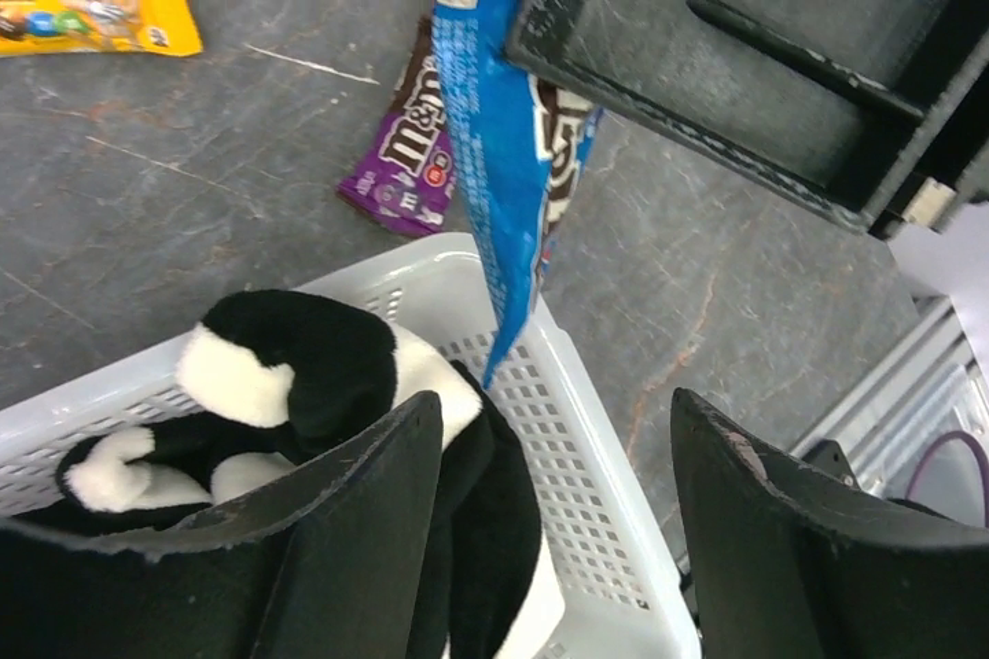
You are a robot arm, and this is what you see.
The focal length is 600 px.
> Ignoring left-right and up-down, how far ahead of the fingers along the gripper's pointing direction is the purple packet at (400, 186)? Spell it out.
seven inches
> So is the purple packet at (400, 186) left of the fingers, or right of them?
left
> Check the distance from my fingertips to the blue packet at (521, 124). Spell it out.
three inches
